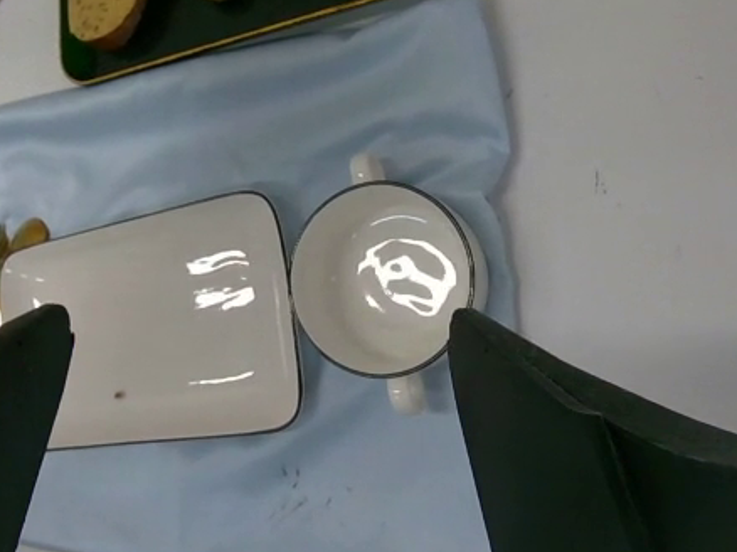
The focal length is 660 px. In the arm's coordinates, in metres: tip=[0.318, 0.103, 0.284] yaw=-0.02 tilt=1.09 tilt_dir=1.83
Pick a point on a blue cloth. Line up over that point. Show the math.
Blue cloth: pixel (402, 90)
Where the gripper would land: (484, 331)
Gap right in the image ≈ -0.039 m
Gap up in the image ≈ 0.144 m
Image right, in the arm's axes = (cos(yaw), sin(yaw)) = (cos(-0.02), sin(-0.02)) = (1.000, -0.020)
Image up, in the arm's axes = (-sin(yaw), cos(yaw)) = (0.020, 1.000)
Move = gap right × image right + gap up × image up = -0.039 × (1.000, -0.020) + 0.144 × (0.020, 1.000) = (-0.036, 0.145) m
Goal = tip + move = (0.318, 0.103) + (-0.036, 0.145) = (0.282, 0.248) m
Distance to move = √((-0.036)² + 0.145²) = 0.149 m
Lined up before moving (within 0.02 m)? 0.149 ≥ 0.02, so no
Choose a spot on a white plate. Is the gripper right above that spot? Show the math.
White plate: pixel (150, 325)
Where the gripper would land: (484, 331)
Gap right in the image ≈ -0.226 m
Gap up in the image ≈ 0.003 m
Image right, in the arm's axes = (cos(yaw), sin(yaw)) = (cos(-0.02), sin(-0.02)) = (1.000, -0.020)
Image up, in the arm's axes = (-sin(yaw), cos(yaw)) = (0.020, 1.000)
Move = gap right × image right + gap up × image up = -0.226 × (1.000, -0.020) + 0.003 × (0.020, 1.000) = (-0.226, 0.008) m
Goal = tip + move = (0.318, 0.103) + (-0.226, 0.008) = (0.092, 0.111) m
Distance to move = √((-0.226)² + 0.008²) = 0.226 m
Lined up (within 0.02 m)? 0.226 ≥ 0.02, so no
